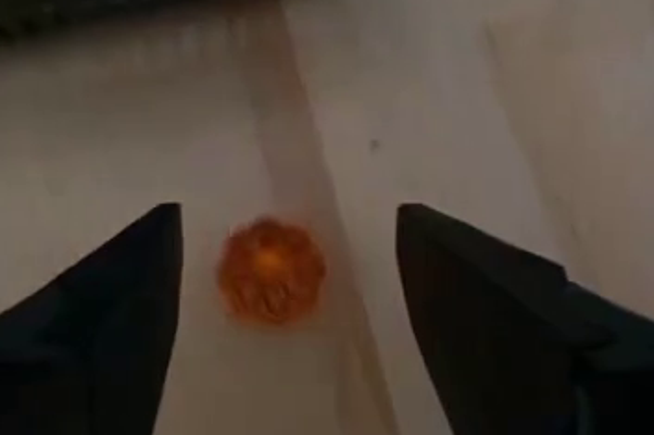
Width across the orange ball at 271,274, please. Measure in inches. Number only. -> 0.9
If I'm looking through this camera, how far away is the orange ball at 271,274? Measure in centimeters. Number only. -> 13.4
